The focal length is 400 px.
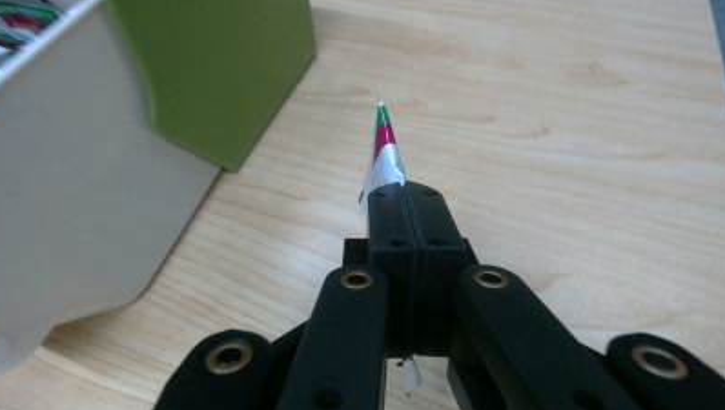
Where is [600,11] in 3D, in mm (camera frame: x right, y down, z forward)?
(190, -155, 312)

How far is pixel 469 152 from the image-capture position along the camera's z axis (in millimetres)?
237

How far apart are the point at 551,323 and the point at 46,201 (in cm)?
15.5

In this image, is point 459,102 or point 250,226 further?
point 459,102

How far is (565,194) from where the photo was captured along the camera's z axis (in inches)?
8.55

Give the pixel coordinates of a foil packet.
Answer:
[385,153]

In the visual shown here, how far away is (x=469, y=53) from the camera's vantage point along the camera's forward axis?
0.948 feet

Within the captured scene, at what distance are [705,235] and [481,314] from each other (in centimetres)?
20.5

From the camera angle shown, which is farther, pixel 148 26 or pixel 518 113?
pixel 518 113

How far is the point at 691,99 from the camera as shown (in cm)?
25.4

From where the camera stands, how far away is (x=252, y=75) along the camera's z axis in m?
0.220

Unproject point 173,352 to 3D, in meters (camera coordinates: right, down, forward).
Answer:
(-0.085, 0.067, 0.178)

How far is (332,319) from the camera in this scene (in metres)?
0.063

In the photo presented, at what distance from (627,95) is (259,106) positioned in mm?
237

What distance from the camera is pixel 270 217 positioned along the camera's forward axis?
0.711ft

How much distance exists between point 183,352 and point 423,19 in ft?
0.944

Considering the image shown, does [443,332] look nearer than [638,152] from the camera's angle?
Yes

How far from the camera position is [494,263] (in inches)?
7.73
